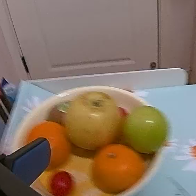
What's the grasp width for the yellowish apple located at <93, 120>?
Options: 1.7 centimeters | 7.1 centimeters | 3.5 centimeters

7.1 centimeters

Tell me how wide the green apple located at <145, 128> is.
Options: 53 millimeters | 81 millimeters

53 millimeters

